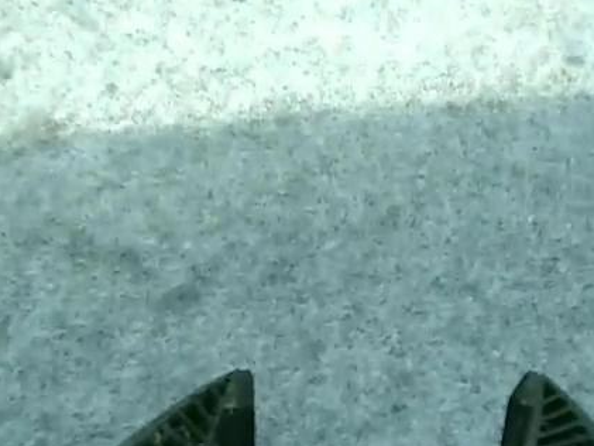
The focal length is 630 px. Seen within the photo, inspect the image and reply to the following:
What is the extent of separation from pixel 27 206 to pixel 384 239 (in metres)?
0.10

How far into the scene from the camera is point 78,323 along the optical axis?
16.1cm

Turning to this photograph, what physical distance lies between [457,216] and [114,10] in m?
0.12

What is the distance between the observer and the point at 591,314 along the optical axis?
0.17 meters

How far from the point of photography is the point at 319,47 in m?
0.20

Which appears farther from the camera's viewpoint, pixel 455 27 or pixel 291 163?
pixel 455 27

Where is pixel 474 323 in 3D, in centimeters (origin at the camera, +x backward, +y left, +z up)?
(-16.9, -4.8, -2.7)

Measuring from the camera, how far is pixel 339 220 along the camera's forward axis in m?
0.18

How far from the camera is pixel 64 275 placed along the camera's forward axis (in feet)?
0.54

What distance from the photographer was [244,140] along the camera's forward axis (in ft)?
0.61

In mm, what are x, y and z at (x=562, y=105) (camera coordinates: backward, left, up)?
(-201, -83, 37)

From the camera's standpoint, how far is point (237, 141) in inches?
7.31

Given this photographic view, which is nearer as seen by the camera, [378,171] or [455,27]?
[378,171]

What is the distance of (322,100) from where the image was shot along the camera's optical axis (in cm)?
19.4

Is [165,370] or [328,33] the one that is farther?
[328,33]

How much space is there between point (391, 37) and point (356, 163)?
1.89 inches

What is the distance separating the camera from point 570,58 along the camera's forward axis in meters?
0.21

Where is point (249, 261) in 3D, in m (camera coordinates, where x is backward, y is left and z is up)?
(-0.171, 0.013, -0.010)

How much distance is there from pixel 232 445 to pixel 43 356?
0.07m

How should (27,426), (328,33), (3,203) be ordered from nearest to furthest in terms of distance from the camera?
(27,426) < (3,203) < (328,33)

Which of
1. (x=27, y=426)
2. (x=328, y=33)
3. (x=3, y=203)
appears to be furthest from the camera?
(x=328, y=33)

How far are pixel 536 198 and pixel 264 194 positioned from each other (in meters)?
0.08

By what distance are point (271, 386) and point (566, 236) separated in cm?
9.4
